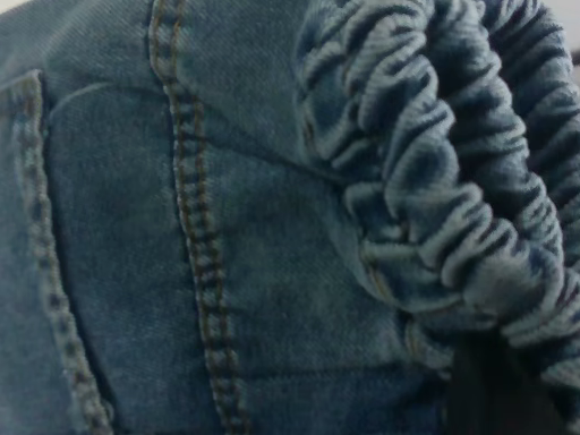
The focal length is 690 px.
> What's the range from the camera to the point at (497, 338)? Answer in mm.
Estimated at 117 mm.
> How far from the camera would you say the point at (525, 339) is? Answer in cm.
Estimated at 11.1 cm.
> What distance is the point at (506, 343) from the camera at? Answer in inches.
Close to 4.5 in.
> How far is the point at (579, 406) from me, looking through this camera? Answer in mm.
Looks like 106 mm.
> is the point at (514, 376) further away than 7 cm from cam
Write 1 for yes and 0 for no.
1
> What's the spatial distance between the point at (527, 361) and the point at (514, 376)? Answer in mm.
About 6 mm.
